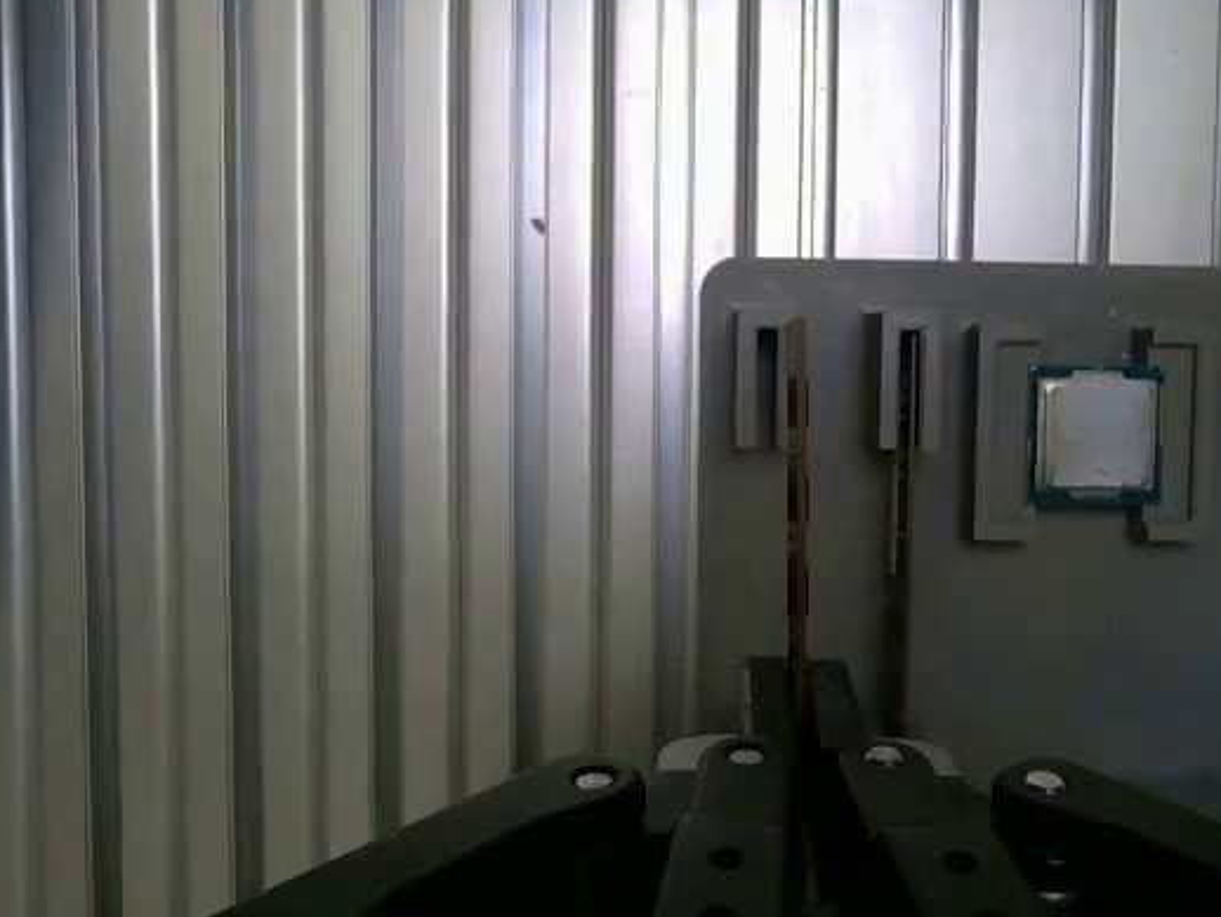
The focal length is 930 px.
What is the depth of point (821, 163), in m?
0.259
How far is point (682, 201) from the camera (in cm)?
25.8
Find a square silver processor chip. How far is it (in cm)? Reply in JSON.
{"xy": [1094, 446], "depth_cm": 24.4}
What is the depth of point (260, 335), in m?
0.255
